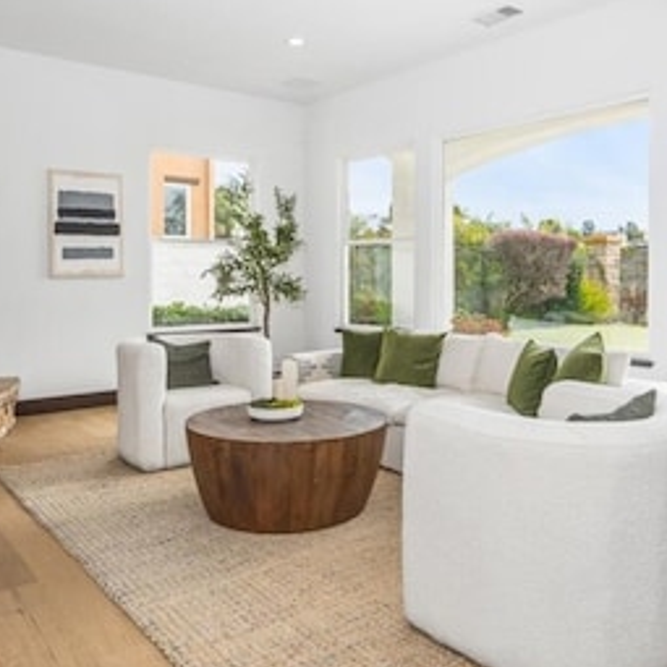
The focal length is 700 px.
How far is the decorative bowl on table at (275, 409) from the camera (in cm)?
347.7
